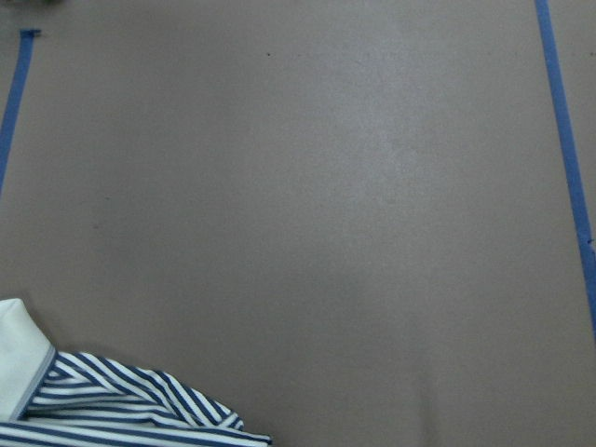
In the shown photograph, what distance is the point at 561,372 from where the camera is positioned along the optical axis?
262mm

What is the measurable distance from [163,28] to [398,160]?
0.209 meters

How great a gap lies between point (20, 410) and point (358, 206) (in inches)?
9.42

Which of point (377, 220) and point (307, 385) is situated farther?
point (377, 220)

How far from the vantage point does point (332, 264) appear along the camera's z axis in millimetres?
281

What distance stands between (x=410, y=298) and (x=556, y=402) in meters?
0.104

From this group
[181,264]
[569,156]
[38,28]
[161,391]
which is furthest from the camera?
[38,28]

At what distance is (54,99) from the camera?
0.317 m

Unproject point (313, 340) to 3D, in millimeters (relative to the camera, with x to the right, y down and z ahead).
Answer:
(9, 73, 267)

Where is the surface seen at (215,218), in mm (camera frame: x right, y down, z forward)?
(-56, -3, 290)

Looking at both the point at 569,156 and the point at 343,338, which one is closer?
the point at 343,338

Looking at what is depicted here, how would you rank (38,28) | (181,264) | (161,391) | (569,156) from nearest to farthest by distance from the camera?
(161,391)
(181,264)
(569,156)
(38,28)

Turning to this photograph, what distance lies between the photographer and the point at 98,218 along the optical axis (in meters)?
0.289

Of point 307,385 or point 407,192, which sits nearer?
point 307,385

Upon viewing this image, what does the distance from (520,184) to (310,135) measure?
0.150m

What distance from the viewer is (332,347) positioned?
266 mm

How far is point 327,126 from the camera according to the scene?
1.022 feet

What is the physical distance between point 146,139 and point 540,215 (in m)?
0.278

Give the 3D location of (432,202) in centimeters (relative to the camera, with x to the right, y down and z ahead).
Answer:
(9.1, -1.3, 29.5)

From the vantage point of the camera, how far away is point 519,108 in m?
0.316

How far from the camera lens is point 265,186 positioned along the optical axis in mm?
297

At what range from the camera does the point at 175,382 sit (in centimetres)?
25.5

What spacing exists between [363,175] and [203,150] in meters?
0.114
